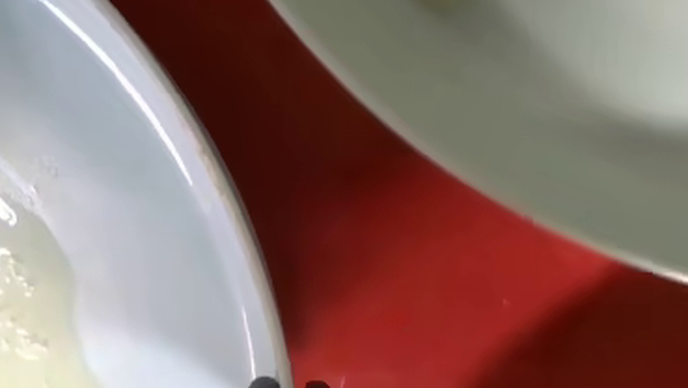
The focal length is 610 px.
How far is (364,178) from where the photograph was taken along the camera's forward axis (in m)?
0.102

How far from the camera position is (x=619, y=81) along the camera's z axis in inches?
3.59

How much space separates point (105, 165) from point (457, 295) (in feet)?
0.208

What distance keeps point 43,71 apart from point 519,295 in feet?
0.285

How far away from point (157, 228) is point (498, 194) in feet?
0.178

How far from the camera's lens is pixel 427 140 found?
0.088m

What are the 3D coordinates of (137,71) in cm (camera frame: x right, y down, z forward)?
(-3.3, -1.9, 9.3)

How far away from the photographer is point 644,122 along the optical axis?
0.300 feet

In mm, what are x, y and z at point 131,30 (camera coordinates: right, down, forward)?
(-34, -26, 94)

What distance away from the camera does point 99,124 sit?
0.096 metres

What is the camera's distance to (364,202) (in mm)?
103

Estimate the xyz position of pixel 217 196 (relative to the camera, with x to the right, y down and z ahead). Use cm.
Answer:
(-2.1, 0.0, 9.7)

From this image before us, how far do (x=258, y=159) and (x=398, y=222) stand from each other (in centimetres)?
2.6

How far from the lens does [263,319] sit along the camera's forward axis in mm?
100

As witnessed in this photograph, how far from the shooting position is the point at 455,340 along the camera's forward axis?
0.107m

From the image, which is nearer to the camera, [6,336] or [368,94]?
[368,94]

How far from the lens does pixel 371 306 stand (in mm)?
108

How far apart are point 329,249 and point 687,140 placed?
0.057m

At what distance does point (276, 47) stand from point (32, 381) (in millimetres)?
77
